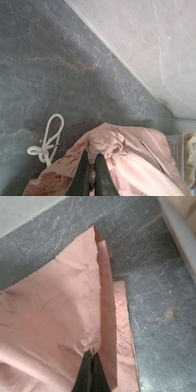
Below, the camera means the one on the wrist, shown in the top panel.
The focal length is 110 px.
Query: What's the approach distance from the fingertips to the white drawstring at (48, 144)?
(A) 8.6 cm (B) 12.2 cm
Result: (A) 8.6 cm
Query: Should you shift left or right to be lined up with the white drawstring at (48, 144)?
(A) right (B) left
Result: (B) left
